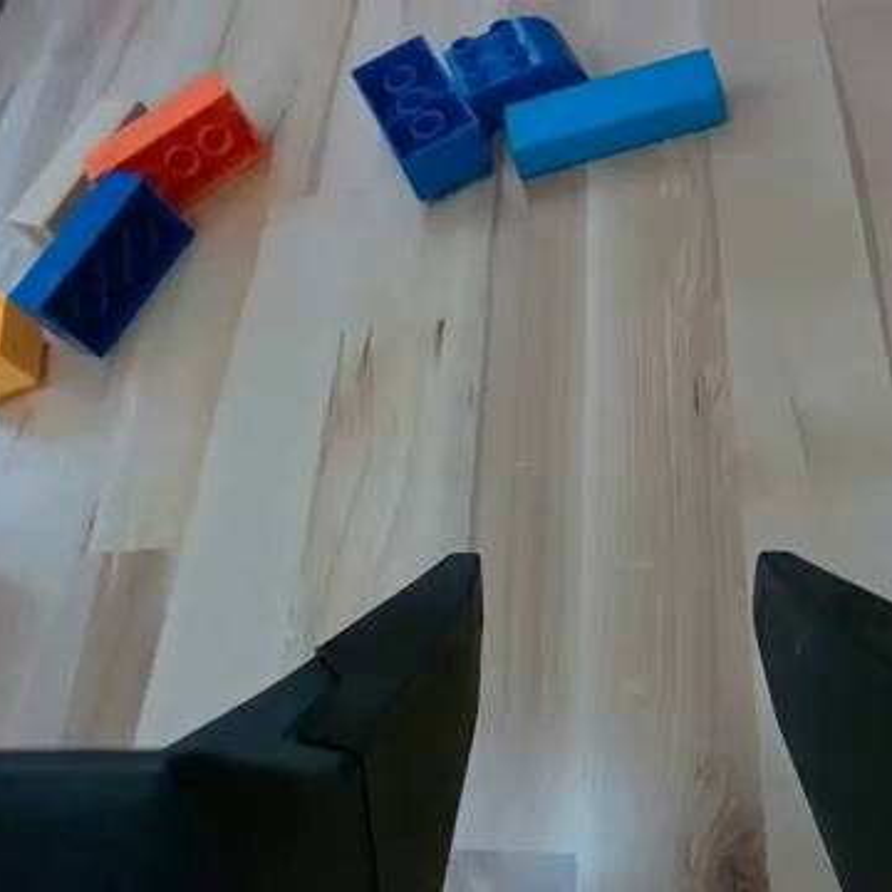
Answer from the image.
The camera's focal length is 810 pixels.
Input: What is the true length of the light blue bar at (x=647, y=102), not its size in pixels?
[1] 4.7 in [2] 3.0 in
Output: [2]
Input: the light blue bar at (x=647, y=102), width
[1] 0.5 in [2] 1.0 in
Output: [2]
